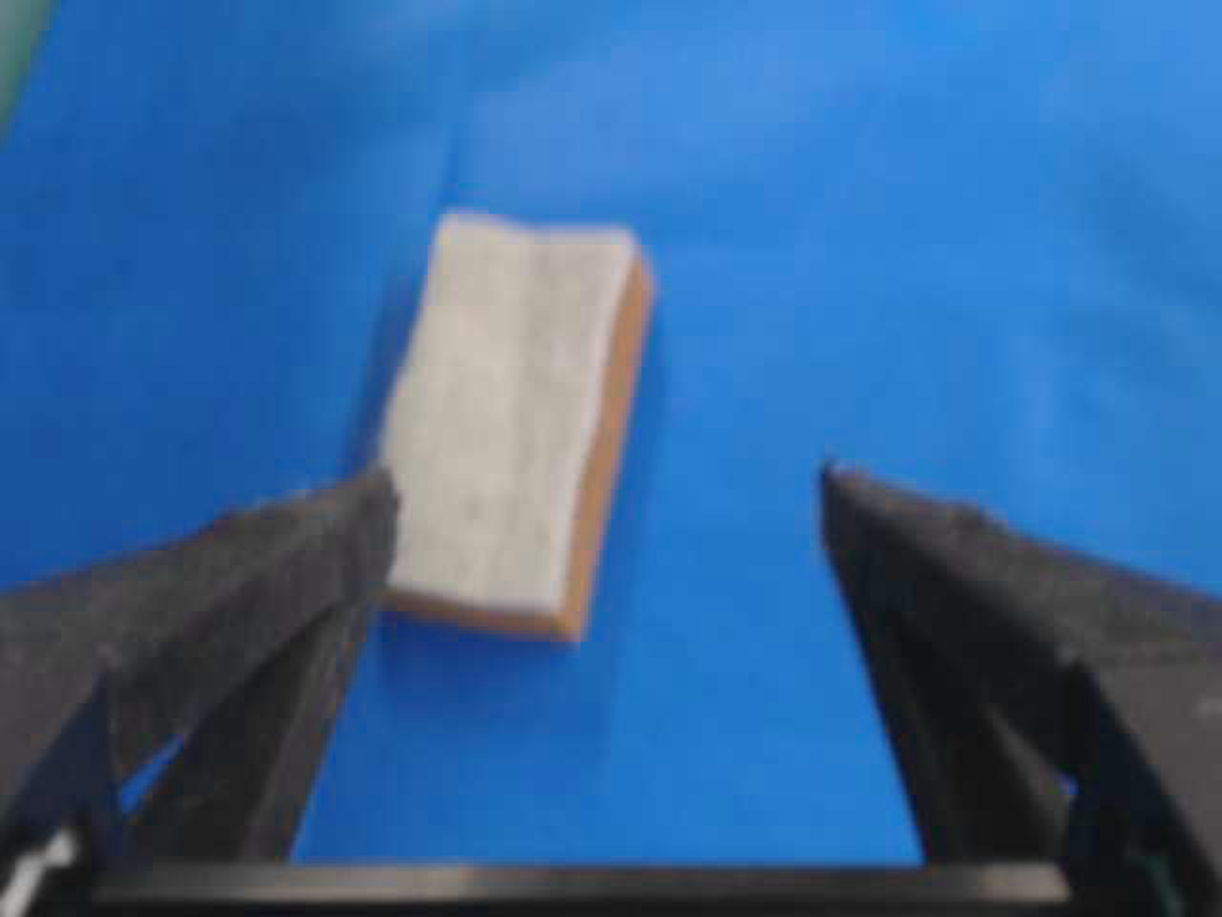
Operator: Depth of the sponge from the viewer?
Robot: Around 28.7 cm.
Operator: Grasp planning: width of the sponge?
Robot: Around 5.9 cm.
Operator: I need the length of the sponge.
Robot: Around 10.3 cm.
